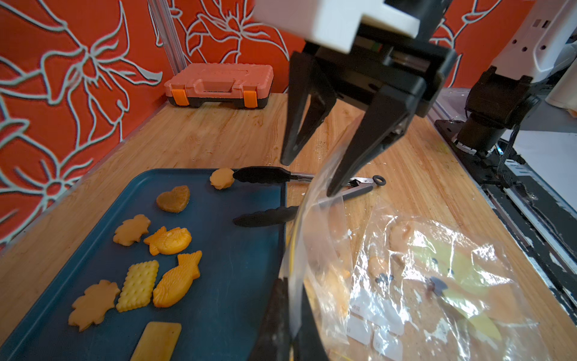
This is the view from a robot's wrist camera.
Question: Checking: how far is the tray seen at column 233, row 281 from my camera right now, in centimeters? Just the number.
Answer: 24.2

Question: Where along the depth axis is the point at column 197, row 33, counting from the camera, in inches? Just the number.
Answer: 24.6

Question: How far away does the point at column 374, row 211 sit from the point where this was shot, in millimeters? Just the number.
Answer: 322

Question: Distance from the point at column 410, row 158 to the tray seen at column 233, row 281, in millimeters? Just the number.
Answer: 383

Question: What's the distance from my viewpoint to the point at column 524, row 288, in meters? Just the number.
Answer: 0.242

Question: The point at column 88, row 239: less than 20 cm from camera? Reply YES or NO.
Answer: NO

